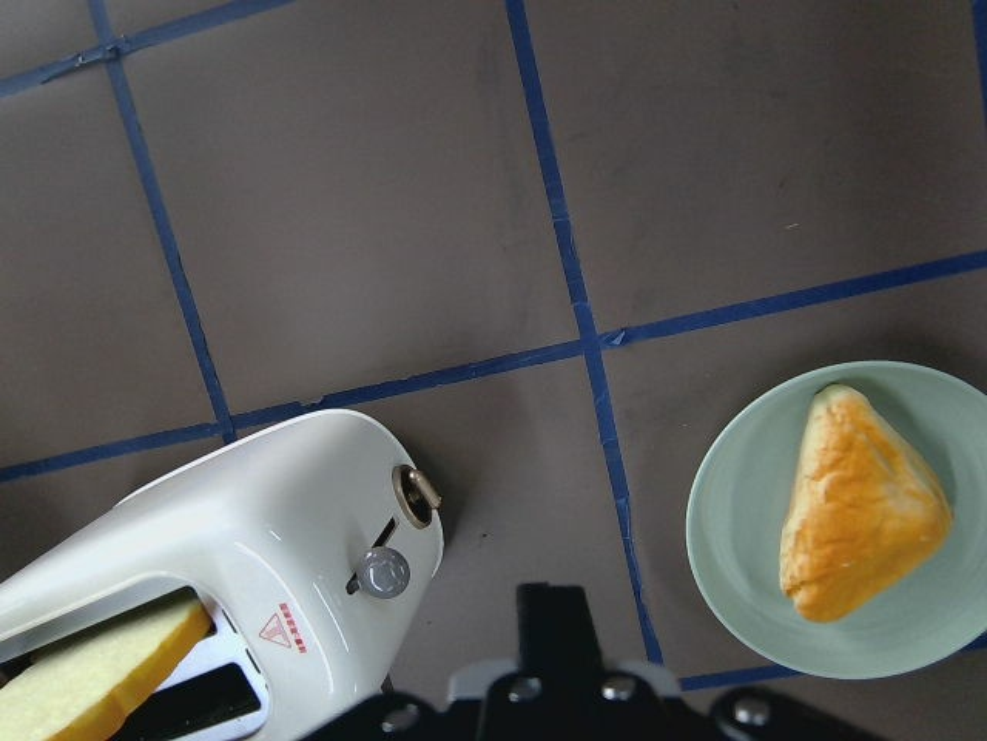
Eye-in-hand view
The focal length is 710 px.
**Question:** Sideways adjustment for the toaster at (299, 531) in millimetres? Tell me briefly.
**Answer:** Should be 101 mm left.

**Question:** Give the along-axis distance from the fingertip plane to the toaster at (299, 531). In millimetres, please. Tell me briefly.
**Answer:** 159 mm from the fingertips.

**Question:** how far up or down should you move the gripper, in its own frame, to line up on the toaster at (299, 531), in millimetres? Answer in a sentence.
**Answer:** Go 29 mm down.

